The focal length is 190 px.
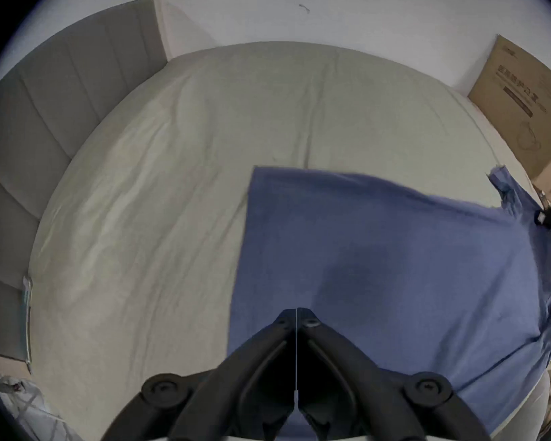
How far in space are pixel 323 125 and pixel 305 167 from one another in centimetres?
9.0

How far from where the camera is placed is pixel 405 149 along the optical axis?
22.1cm

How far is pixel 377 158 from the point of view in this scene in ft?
0.685

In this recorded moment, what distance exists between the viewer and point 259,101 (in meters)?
0.273

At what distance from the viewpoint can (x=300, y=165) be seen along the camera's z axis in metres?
0.201

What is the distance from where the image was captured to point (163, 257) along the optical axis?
0.157 meters

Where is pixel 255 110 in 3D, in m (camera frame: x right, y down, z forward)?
(-0.032, -0.164, 0.258)

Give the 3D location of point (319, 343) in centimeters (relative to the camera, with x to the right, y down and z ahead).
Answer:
(1.7, 5.1, 6.7)

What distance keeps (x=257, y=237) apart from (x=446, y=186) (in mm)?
261

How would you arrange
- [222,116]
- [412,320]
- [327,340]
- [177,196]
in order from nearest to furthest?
[327,340] < [412,320] < [177,196] < [222,116]

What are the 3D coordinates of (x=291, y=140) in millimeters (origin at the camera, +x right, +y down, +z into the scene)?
(18, -99, 222)

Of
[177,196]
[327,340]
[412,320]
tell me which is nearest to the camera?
[327,340]

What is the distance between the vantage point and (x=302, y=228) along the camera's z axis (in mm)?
170

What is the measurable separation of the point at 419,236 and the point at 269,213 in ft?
0.515

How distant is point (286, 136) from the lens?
0.226m

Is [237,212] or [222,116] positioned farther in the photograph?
[222,116]

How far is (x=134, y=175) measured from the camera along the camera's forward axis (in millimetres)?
209

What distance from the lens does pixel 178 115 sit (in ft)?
0.885

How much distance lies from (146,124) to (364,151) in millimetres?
360

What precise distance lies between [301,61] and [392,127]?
0.328 metres

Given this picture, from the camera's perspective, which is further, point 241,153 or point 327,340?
point 241,153

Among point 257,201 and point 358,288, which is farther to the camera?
point 257,201

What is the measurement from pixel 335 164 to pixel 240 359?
201mm
